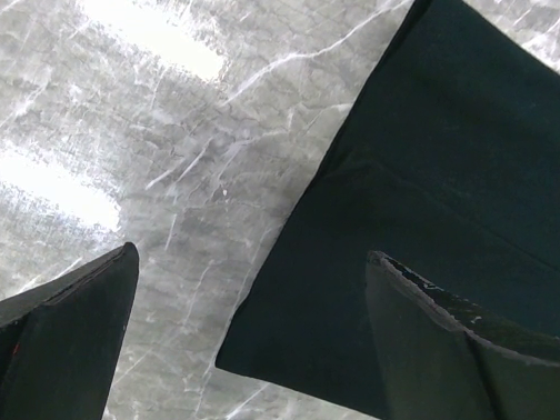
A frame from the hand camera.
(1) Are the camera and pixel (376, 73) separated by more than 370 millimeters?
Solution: No
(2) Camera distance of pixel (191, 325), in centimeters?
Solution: It's about 24.0 centimeters away.
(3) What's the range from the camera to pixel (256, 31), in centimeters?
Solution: 21.0 centimeters or so.
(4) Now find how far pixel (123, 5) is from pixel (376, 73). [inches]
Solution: Close to 5.0 inches.
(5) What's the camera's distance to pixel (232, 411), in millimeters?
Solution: Its depth is about 259 millimeters.
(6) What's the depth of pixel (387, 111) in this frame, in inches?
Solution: I'd say 9.1 inches.
